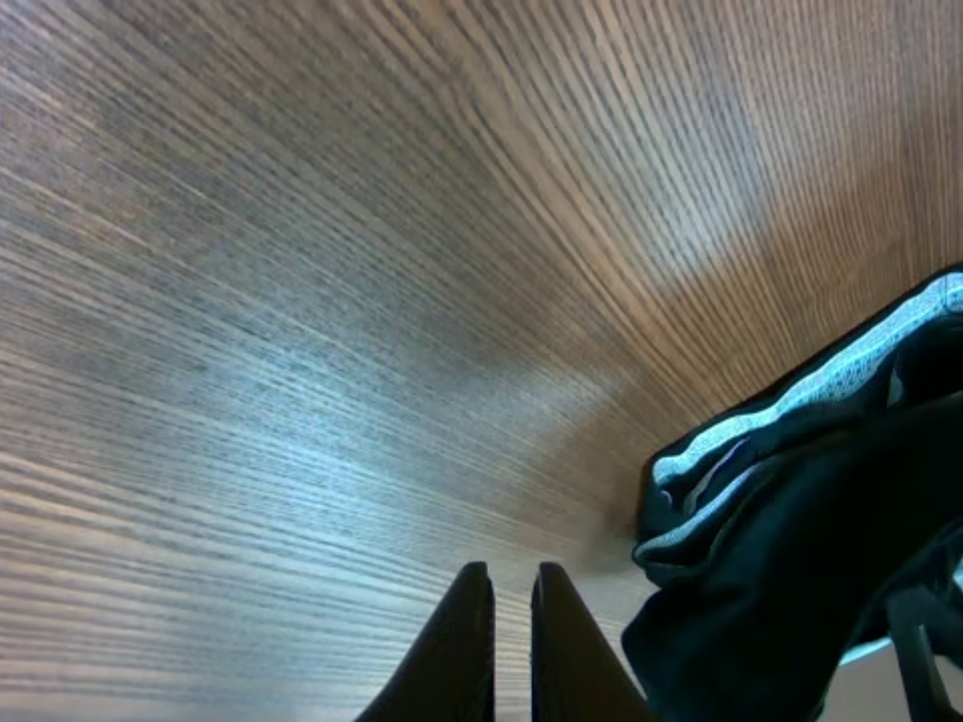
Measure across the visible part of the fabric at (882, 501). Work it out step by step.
Physical span ≈ 10.1 cm
Opposite edges: (800, 372), (938, 589)
Span in pixels = √((938 − 800)² + (589 − 372)²) = 257 px
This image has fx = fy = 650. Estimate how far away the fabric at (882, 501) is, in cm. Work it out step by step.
Depth = focal length × physical span / span in pixels = 650 × 10.1 / 257 = 25.5 cm
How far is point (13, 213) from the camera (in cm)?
10.8
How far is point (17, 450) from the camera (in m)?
0.142
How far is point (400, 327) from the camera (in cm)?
16.4
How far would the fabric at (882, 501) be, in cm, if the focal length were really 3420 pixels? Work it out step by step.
Depth = focal length × physical span / span in pixels = 3420 × 10.1 / 257 = 134.4 cm
